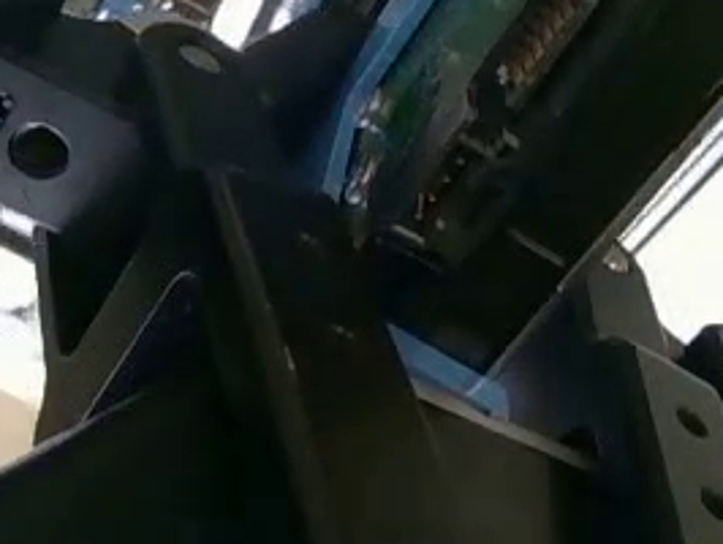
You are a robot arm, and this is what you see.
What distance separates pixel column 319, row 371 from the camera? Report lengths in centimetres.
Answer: 8.1cm
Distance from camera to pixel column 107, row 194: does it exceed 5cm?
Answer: Yes
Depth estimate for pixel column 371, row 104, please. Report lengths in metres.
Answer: 0.128m
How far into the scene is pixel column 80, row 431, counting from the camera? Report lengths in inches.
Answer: 3.1in
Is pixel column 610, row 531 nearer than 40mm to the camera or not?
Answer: No
